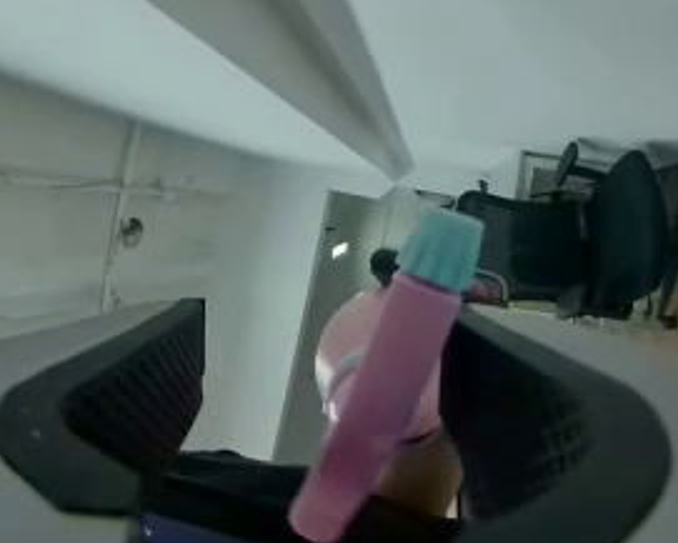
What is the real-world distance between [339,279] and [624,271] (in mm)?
6551

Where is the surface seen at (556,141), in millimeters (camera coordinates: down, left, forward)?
(-457, -877, 1340)

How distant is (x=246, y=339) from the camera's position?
4.076 meters

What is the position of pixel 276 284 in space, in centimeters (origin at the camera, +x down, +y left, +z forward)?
(13.7, 62.1, 388.2)

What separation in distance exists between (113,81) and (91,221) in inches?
76.44

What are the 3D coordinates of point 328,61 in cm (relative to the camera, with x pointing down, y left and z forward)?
(-55.0, 2.1, 89.2)

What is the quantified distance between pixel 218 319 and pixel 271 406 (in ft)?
3.504

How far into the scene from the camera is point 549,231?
59.43 inches

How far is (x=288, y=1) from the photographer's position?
22.71 inches

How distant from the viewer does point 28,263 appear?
2.077 m

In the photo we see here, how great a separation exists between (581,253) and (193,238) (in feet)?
10.825

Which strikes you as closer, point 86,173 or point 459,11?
point 459,11

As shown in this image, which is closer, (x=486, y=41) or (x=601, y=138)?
(x=486, y=41)

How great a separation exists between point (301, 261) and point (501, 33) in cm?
328.9

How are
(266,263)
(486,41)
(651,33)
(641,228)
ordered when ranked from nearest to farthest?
(651,33)
(486,41)
(641,228)
(266,263)

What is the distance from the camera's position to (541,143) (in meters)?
1.447

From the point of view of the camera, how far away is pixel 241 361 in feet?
13.555

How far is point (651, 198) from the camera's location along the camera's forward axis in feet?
3.417

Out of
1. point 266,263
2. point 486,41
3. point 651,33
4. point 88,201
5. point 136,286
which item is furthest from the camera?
point 266,263

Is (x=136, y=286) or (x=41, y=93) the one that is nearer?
(x=41, y=93)

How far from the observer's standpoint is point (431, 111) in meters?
1.251

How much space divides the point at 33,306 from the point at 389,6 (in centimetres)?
269.0

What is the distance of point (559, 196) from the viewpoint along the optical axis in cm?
162.0
